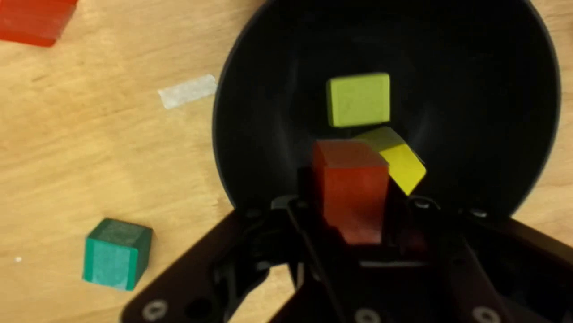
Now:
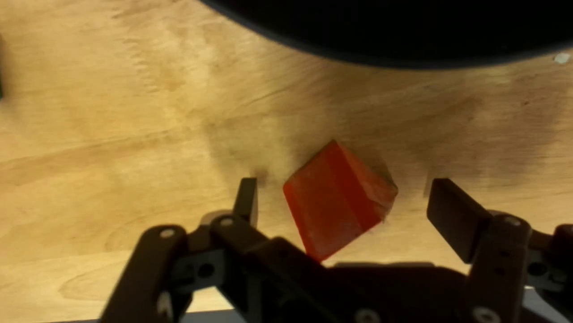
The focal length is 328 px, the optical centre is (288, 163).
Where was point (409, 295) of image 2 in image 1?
on the gripper
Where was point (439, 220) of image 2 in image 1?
on the gripper
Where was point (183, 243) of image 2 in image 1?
on the gripper
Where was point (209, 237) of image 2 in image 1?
on the gripper
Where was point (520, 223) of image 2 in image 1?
on the gripper
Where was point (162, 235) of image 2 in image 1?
on the gripper
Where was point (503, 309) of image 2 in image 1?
on the gripper
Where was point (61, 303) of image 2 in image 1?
out of view
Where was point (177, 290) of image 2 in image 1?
on the gripper
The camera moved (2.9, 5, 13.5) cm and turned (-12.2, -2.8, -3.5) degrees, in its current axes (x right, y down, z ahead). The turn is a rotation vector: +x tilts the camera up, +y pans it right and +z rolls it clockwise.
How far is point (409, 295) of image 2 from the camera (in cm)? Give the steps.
In image 1: it moves with the camera, so can't triangulate
Estimated depth ≈ 8.4 cm
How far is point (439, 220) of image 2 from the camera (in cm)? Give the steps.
In image 1: it moves with the camera, so can't triangulate
Estimated depth ≈ 15.2 cm
